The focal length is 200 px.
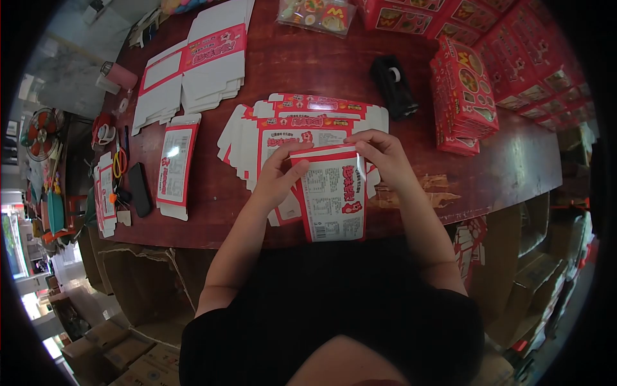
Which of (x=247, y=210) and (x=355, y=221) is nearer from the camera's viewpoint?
(x=247, y=210)

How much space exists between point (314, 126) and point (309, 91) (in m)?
0.095

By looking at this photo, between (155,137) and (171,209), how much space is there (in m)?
0.237

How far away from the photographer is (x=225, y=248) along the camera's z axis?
32.6cm

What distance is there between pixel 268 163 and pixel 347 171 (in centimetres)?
12.7

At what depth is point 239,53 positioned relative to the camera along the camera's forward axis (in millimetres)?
422

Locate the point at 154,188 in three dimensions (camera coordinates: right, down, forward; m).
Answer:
(-0.438, 0.001, 0.461)

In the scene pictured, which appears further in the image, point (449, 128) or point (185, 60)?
point (185, 60)

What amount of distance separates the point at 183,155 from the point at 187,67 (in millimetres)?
286

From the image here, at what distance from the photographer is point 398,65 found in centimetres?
34.3

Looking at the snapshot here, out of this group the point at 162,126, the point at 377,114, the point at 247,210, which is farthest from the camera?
the point at 162,126

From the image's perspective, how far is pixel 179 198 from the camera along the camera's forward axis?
0.415 meters

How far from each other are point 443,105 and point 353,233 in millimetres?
369

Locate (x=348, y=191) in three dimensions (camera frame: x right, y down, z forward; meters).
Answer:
(0.076, 0.005, 0.329)

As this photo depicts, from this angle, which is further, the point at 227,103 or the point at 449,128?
the point at 227,103

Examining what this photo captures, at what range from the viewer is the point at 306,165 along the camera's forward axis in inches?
11.81

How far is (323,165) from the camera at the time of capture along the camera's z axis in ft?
1.006

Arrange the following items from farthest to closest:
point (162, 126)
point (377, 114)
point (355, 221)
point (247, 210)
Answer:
1. point (162, 126)
2. point (377, 114)
3. point (355, 221)
4. point (247, 210)

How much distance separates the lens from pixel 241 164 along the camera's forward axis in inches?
17.03

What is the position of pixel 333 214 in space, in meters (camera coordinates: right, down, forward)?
(0.054, 0.047, 0.355)

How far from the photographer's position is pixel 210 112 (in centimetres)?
44.6

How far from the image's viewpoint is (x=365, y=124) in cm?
40.7

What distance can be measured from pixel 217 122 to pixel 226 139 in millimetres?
60
